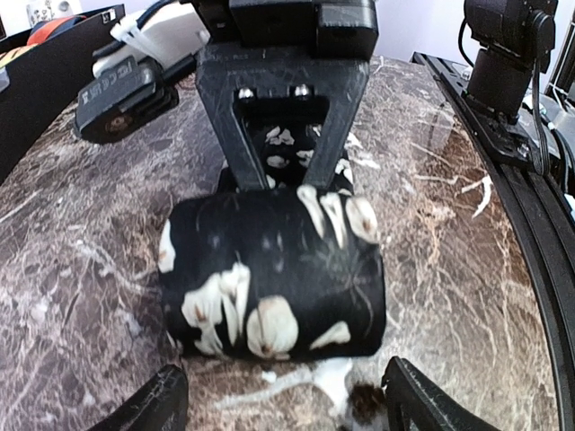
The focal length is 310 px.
depth difference (point (19, 120) farther than point (317, 258)) (inches): 4.1
point (474, 11) camera depth (inches): 7.8
point (318, 153) z-depth (inches): 4.4
distance from camera to point (98, 416) (inches): 3.3
point (46, 288) range from camera (inches): 4.6
